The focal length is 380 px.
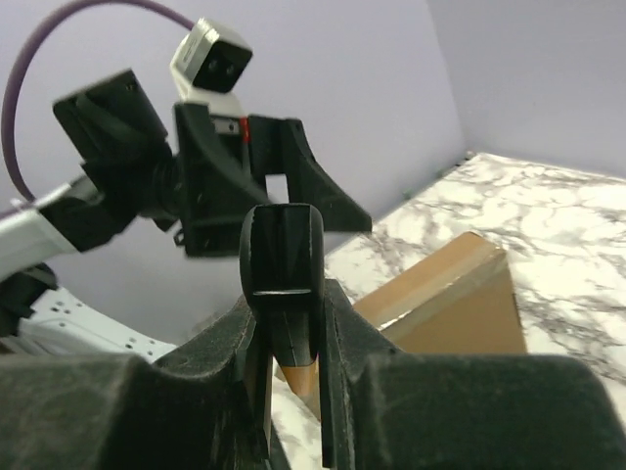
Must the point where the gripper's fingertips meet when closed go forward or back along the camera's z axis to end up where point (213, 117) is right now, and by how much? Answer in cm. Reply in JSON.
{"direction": "forward", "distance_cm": 13.2}

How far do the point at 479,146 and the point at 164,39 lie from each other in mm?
730

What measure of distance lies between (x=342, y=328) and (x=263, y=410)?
26 mm

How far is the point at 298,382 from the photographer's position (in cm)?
14.5

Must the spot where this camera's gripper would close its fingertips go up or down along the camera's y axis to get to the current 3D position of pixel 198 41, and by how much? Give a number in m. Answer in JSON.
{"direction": "up", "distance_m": 0.155}

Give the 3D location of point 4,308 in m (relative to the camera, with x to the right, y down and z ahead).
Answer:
(-0.370, 0.084, 0.450)

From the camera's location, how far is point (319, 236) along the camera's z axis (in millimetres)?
88

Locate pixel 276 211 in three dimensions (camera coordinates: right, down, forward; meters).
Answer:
(-0.009, -0.006, 0.087)

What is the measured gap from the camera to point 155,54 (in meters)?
0.641

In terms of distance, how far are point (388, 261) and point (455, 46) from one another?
1.608 ft

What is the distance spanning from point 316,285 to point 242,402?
31mm

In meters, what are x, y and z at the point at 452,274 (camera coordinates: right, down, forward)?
(0.142, 0.038, 0.399)

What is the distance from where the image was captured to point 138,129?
11.85 inches

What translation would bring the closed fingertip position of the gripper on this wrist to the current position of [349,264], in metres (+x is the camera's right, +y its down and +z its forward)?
(0.076, 0.037, 0.653)

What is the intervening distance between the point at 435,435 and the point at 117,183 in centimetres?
35.4

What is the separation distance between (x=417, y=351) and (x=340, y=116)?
0.564 metres

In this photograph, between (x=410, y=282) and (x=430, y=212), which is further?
(x=430, y=212)

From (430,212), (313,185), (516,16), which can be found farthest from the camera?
(430,212)

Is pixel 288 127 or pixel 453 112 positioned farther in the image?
pixel 453 112

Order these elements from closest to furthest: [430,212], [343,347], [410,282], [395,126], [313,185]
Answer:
[343,347], [313,185], [410,282], [430,212], [395,126]

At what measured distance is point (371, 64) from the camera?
807mm

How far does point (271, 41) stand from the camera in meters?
0.716

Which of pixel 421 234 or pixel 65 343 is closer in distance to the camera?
pixel 65 343

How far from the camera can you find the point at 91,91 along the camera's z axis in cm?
28.0

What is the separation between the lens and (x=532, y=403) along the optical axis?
31 mm

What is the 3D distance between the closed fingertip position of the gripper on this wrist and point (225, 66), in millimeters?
205

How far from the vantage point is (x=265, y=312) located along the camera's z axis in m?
0.091
